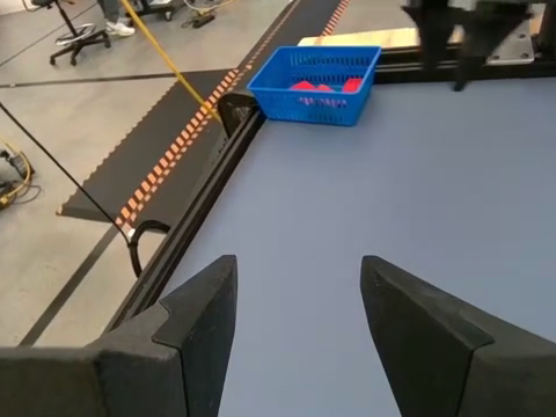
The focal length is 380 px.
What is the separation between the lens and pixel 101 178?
6.888 ft

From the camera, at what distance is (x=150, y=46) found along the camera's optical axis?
3.512m

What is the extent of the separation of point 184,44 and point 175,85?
0.811 m

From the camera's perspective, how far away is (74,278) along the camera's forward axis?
160.8 cm

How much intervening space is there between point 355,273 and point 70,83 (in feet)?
12.393

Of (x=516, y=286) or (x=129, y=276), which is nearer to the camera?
(x=516, y=286)

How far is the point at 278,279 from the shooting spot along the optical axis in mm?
345

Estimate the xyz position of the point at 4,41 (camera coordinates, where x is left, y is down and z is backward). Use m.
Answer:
(3.608, -2.205, -4.765)

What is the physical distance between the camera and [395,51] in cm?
55.1

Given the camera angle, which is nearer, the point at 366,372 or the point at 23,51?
the point at 366,372

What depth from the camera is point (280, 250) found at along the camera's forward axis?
1.211 ft

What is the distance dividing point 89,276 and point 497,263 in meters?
1.648

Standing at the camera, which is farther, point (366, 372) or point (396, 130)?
point (396, 130)

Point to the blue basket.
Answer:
[313, 85]

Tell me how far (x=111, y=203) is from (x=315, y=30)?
1.972m

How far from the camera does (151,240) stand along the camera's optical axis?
1488mm

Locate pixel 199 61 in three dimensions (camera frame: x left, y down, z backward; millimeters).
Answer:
(624, -1164, -2961)

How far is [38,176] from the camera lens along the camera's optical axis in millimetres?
2315
